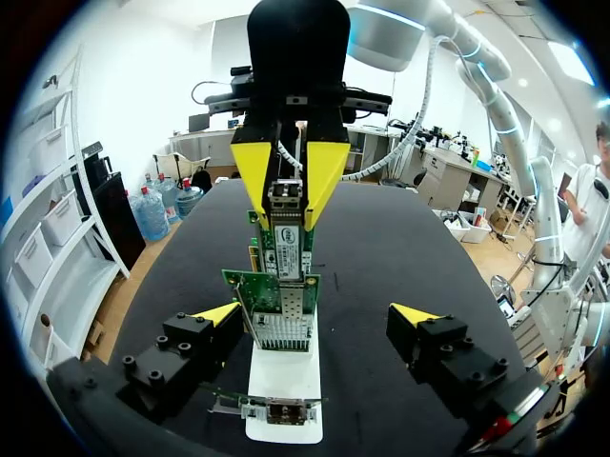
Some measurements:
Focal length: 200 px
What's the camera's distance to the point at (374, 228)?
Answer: The depth is 0.444 meters.
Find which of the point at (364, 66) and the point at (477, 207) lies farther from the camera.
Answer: Farther: the point at (364, 66)
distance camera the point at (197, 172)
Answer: Somewhere near 1.763 meters.
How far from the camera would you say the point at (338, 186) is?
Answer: About 0.616 meters from the camera.
